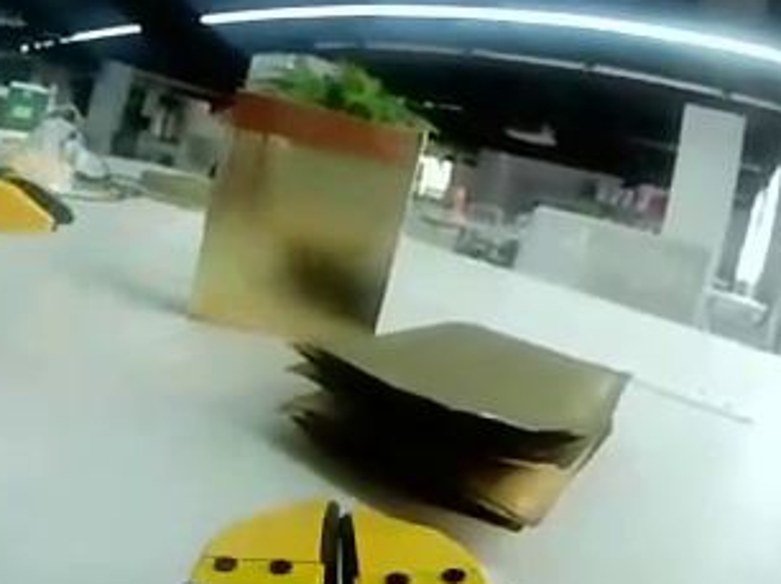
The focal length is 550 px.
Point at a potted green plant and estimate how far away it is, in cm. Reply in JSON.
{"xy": [315, 179], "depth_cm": 34.4}
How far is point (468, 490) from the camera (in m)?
0.180
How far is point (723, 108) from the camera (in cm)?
421.9
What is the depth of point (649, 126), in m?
5.161
